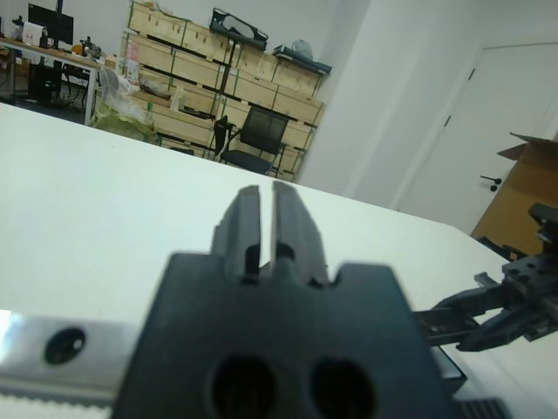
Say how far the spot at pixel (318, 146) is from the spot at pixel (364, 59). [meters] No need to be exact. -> 1.05 m
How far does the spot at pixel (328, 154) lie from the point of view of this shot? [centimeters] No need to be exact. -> 327 cm
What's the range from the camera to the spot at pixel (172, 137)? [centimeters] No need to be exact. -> 306 cm
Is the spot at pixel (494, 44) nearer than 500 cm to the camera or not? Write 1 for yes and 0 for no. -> 1
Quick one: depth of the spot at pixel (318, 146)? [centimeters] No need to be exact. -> 324 cm
